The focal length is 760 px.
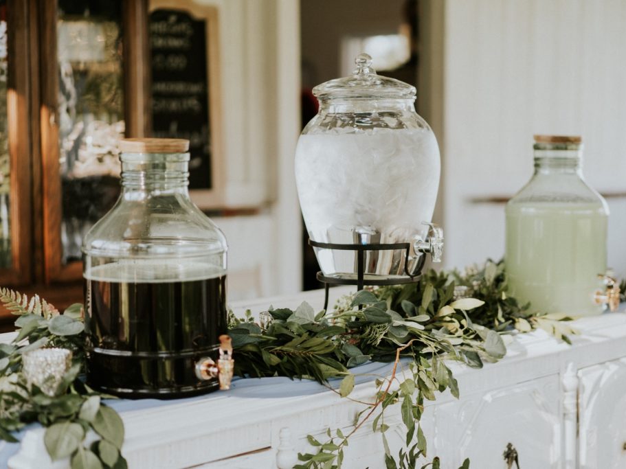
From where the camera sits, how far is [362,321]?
1.17 m

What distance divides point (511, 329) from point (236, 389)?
594 mm

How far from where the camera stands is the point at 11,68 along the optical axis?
289cm

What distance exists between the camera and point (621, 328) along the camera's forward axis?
1.45 m

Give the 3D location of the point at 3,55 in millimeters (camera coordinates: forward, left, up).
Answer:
(2872, 1168, 676)

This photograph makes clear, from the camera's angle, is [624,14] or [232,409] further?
[624,14]

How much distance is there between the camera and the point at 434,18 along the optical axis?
411cm

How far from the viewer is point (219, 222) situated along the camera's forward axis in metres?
3.60

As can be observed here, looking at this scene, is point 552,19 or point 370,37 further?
point 370,37

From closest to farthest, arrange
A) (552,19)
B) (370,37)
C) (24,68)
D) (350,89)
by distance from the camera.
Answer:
(350,89)
(24,68)
(552,19)
(370,37)

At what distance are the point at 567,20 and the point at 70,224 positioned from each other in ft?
10.2

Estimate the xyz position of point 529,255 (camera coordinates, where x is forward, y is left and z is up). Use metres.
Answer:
(1.46, -0.41, -0.04)

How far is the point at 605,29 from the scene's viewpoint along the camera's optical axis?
4702 mm

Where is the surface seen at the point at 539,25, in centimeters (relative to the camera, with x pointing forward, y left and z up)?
(437, -130, 120)

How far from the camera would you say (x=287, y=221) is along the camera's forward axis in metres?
3.78

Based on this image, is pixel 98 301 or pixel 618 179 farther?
pixel 618 179

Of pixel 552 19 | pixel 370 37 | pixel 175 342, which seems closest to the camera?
pixel 175 342

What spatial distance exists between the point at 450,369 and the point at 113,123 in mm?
2428

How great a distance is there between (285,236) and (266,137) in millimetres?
497

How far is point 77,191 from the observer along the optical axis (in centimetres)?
310

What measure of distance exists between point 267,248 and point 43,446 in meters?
2.99

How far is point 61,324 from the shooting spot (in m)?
0.99

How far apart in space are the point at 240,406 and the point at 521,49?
3822 mm
